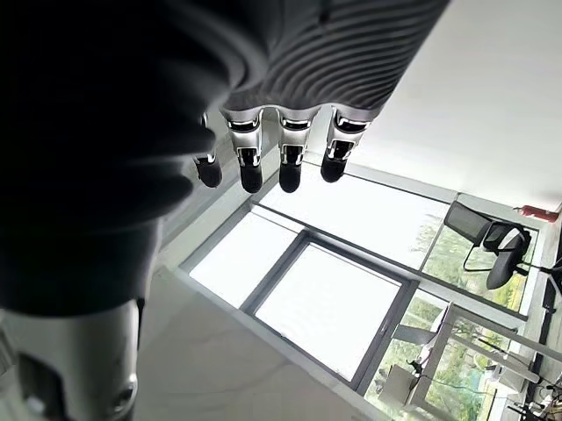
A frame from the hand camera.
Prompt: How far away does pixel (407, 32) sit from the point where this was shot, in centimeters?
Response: 6.4cm.

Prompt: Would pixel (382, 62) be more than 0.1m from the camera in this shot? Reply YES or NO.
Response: NO.

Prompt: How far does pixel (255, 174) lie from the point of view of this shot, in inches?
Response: 7.2in.

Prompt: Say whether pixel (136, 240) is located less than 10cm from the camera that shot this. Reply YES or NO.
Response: YES.

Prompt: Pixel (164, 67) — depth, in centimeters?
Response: 4.8cm.

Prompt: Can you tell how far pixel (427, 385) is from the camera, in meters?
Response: 1.546m.

